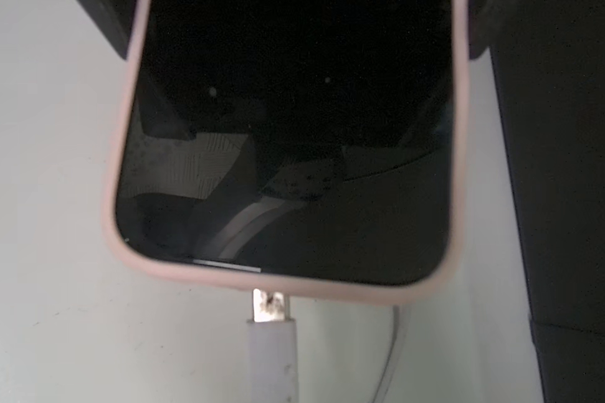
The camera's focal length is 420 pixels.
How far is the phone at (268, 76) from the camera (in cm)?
8.3
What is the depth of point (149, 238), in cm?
8.1
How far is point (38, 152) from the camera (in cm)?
15.8
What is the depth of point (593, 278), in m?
0.203
